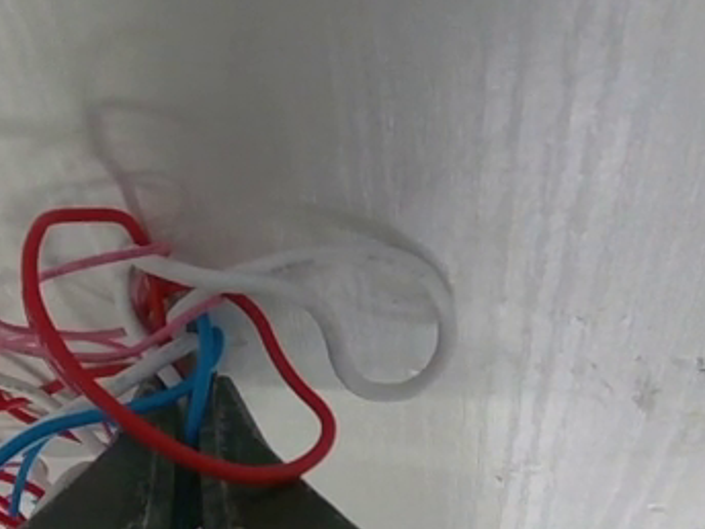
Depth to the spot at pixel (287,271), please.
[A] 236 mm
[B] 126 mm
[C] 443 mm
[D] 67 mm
B
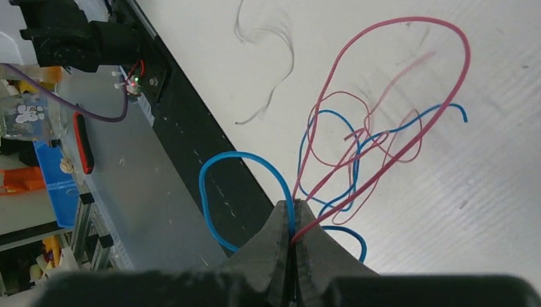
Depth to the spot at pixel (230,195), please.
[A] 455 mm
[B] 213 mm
A
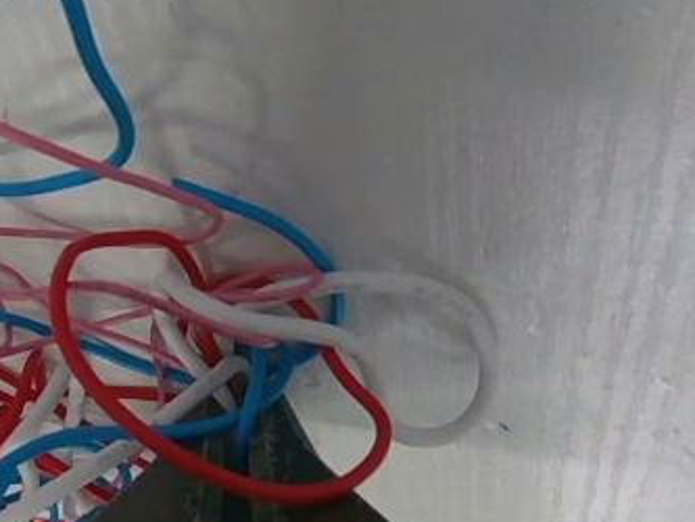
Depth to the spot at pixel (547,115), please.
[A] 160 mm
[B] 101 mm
B
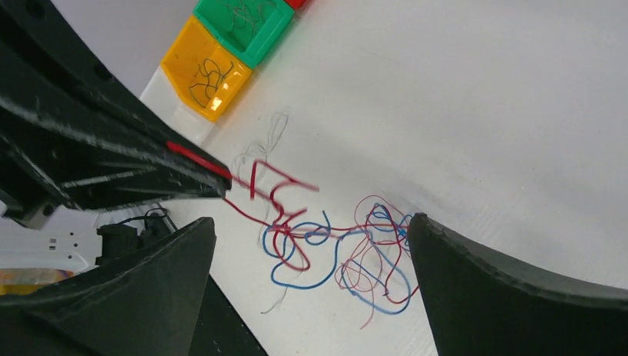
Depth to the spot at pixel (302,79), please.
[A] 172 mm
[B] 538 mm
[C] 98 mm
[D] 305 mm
B
